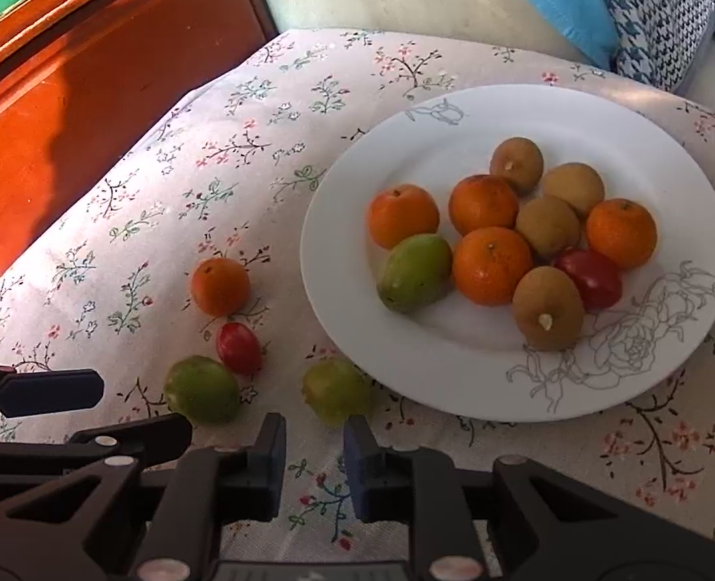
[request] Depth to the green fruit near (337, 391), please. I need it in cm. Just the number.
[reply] 18.4
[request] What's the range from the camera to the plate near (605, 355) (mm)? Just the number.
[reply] 168
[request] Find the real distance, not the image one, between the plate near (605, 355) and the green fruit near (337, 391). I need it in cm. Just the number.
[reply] 10.2
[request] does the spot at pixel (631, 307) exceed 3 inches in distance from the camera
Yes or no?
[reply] yes
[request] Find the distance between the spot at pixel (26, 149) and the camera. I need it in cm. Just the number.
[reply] 32.8
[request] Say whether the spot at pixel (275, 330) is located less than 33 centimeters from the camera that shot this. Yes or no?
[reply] yes
